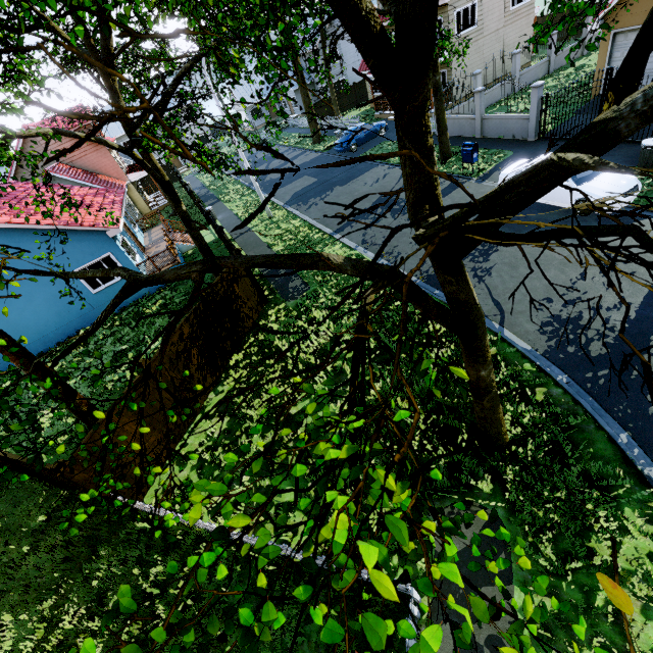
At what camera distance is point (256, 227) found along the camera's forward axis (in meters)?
20.7

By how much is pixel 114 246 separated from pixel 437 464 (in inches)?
685

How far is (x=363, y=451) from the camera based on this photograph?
1.98 meters

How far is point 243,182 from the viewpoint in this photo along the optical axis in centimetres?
3069

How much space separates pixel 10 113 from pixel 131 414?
6.47 metres

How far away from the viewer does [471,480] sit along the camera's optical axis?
648 cm

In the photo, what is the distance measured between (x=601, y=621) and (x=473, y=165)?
18.0m

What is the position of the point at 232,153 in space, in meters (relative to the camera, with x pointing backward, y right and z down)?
(-43.25, -12.50, -22.91)

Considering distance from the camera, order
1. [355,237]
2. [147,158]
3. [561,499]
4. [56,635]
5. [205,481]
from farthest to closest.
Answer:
[355,237] → [147,158] → [56,635] → [561,499] → [205,481]

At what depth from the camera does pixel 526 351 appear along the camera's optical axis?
327 inches

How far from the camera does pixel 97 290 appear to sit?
16.9 m

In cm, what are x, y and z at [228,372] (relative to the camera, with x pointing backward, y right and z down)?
(-1129, -340, 161)

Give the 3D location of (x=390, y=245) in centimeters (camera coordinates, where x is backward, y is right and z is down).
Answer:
(-1416, 277, -352)

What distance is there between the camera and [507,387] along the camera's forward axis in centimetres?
788

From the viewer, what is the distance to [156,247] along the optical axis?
2138 cm

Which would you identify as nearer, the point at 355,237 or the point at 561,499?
the point at 561,499

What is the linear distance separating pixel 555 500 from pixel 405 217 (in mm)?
12662

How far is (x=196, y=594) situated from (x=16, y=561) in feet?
18.4

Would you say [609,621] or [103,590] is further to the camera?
[103,590]

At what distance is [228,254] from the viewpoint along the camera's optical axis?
18.9 meters

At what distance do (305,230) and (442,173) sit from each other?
55.7 ft

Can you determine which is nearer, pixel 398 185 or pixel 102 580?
pixel 102 580

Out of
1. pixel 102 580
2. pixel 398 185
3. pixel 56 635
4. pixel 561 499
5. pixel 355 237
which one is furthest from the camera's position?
pixel 398 185
